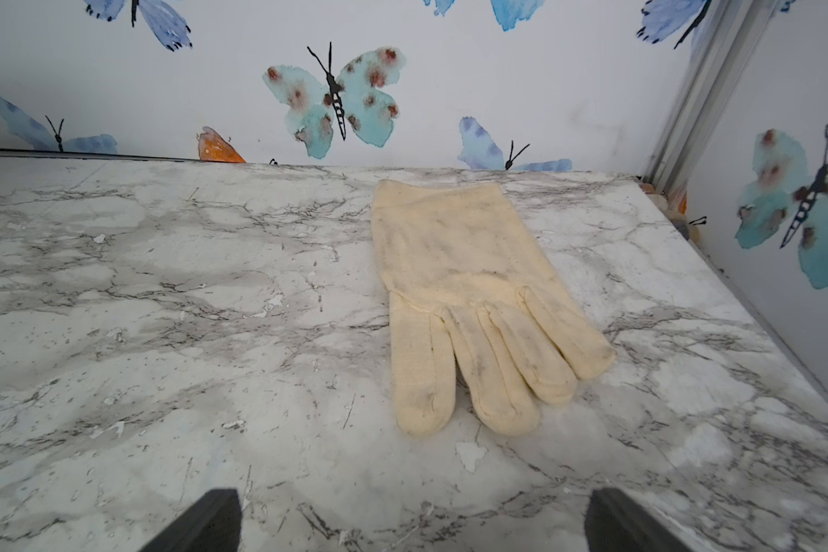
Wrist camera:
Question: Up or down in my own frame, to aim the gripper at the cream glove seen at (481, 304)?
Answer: down

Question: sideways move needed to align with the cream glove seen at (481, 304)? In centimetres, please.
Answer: 5.1 to the right

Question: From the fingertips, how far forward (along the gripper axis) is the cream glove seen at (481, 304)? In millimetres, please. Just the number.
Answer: 165

